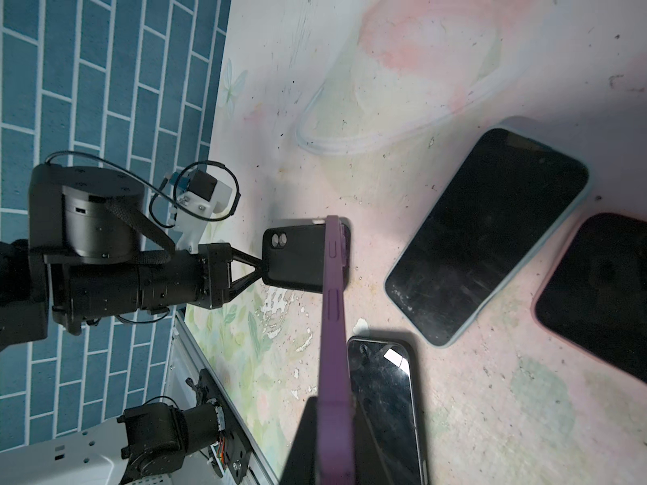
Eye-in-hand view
* **line length the pink case located at 627,310 to the light blue case located at 485,235:** 8 centimetres
* **width across the light blue case located at 485,235:** 7 centimetres
* **the light blue case located at 485,235 camera depth:** 19 centimetres
* **closer to viewer the bare black phone located at 384,403 vs the pink case located at 627,310:** The pink case
